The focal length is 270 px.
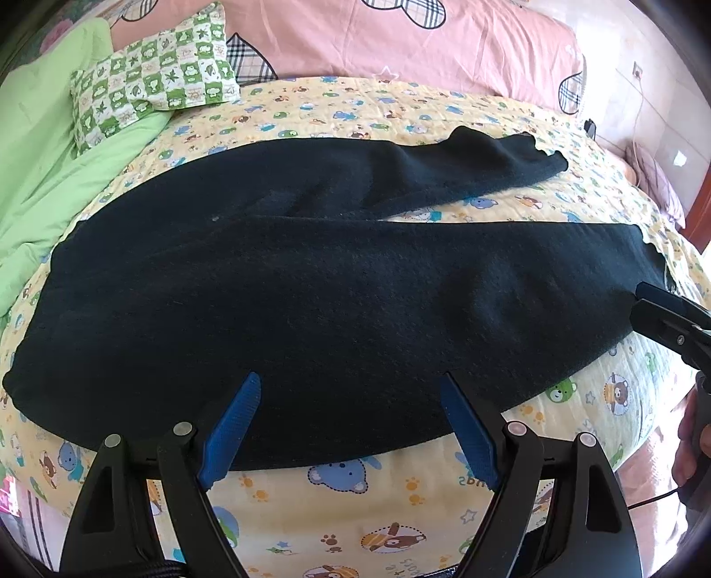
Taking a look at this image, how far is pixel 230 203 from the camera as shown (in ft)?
0.702

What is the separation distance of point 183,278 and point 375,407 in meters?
0.147

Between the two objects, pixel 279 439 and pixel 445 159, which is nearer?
pixel 279 439

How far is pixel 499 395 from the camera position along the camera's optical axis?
0.123 meters

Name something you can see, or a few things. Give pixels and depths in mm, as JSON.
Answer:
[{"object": "bed", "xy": [355, 502], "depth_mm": 107}]

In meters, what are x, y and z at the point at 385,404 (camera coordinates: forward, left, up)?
(0.126, -0.017, -0.051)

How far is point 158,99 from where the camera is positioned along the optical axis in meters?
0.296

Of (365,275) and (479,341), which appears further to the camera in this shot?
(365,275)

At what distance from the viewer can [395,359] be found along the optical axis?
13.8cm

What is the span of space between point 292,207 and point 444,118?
332mm

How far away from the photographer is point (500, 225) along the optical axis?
18.7cm

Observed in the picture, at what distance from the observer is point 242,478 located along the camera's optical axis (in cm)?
10.9

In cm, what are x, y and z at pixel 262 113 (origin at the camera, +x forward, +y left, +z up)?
(35.7, 14.2, 30.4)

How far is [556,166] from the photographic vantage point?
0.270 m

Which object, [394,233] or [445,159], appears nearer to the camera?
[394,233]

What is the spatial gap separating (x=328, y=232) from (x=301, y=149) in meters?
0.142

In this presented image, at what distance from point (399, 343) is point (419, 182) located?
16.8 centimetres

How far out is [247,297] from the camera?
6.10 inches
